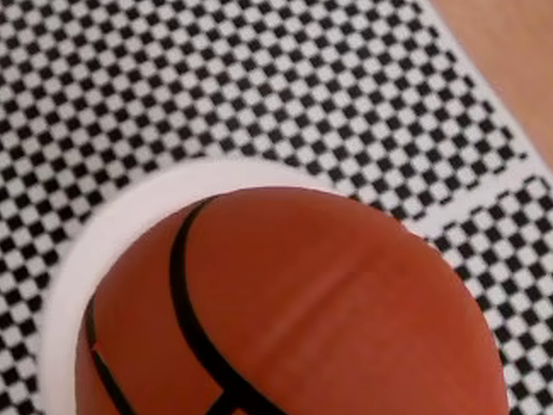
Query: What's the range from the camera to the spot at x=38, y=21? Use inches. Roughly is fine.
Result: Approximately 10 in.
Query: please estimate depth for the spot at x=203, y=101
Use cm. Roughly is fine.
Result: Approximately 25 cm.
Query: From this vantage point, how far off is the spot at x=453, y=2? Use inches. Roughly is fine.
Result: Approximately 10 in.
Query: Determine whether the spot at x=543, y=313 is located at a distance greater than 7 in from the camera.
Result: Yep.
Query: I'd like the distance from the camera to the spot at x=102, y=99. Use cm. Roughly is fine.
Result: Approximately 24 cm.
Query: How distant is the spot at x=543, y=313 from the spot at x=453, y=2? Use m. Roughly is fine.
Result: Approximately 0.13 m.
